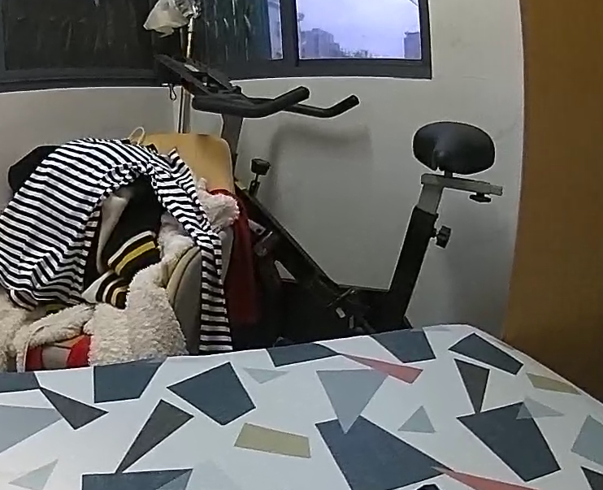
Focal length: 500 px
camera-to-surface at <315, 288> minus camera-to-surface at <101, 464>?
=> 0.74 meters
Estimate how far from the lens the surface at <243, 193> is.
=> 1.40 meters
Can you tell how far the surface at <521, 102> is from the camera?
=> 1.30 meters
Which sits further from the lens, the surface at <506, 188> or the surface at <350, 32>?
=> the surface at <350, 32>
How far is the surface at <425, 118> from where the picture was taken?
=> 1.43 meters
